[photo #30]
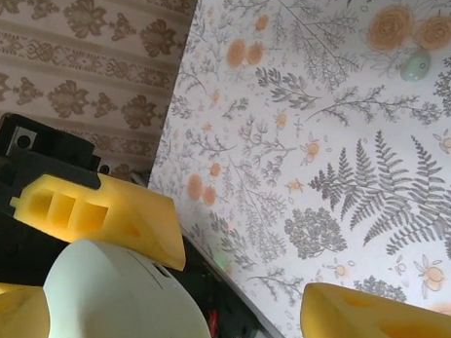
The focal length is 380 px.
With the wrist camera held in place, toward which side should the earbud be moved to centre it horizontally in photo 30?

Left.

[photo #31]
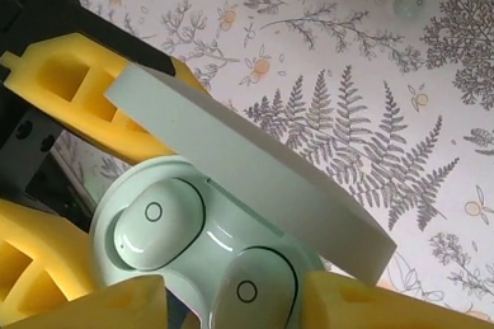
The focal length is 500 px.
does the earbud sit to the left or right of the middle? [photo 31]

Left.

